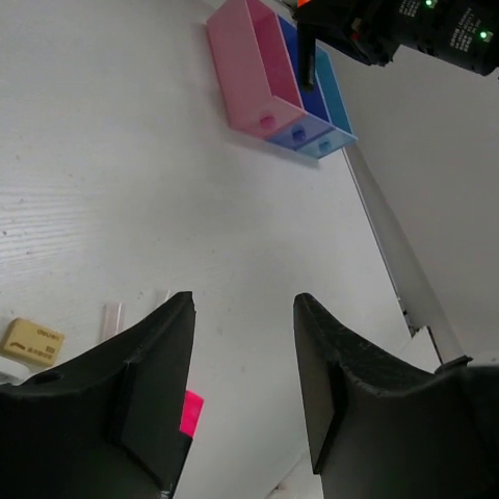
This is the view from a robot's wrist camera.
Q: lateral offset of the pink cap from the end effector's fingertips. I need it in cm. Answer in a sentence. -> To be in line with the pink cap, the fingertips should slide 4.7 cm to the left.
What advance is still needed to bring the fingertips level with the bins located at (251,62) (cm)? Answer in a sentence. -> The approach depth from the fingertips to the bins is about 41.7 cm.
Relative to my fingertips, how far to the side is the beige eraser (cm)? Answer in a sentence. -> To be in line with the beige eraser, the fingertips should slide 13.8 cm to the left.
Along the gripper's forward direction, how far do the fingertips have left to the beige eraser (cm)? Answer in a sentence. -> Depth-wise, along the approach, the beige eraser lies in front of the fingers by 3.9 cm.
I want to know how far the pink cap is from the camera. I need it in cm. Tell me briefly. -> The camera depth at the pink cap is 32.7 cm.
